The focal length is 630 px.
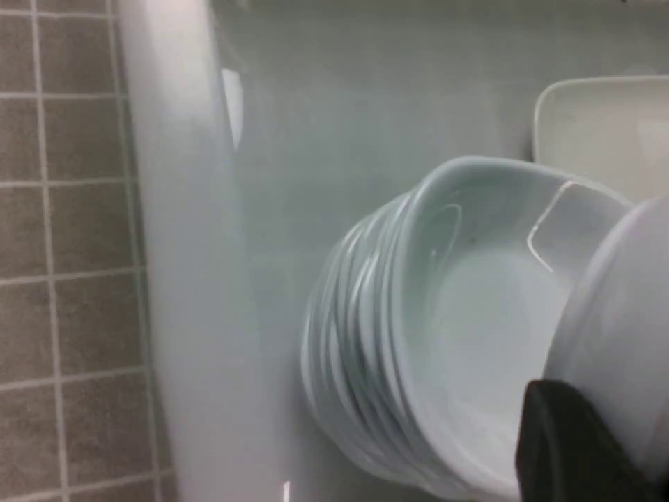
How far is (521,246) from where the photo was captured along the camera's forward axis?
0.877ft

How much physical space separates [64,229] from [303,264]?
4.81 inches

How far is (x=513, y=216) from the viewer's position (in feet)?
0.869

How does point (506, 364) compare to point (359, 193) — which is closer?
point (506, 364)

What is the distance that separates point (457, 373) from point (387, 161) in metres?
0.180

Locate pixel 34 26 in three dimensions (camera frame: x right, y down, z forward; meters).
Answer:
(-0.159, -0.119, 0.342)

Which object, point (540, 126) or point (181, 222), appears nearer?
point (181, 222)

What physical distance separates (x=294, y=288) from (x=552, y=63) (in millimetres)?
263

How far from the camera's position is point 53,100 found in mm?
334

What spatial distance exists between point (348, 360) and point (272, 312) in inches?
4.00

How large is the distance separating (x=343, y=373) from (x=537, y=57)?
313 millimetres

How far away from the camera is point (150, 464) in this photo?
29.7 cm

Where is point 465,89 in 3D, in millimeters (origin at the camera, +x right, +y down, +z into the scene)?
(88, -108, 424)

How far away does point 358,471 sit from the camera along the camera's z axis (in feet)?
1.068

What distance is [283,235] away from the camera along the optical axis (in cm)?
35.0

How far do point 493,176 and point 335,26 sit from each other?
0.635 feet

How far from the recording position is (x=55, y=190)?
320mm

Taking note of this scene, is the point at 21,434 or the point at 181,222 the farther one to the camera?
the point at 21,434

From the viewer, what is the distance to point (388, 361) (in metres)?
0.216

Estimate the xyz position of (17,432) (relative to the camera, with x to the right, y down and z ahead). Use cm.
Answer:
(-14.1, 8.1, 28.4)

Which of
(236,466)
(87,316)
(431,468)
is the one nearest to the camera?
(236,466)

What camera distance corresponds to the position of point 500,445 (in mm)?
222

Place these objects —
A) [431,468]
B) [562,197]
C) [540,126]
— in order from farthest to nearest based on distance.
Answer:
[540,126], [562,197], [431,468]
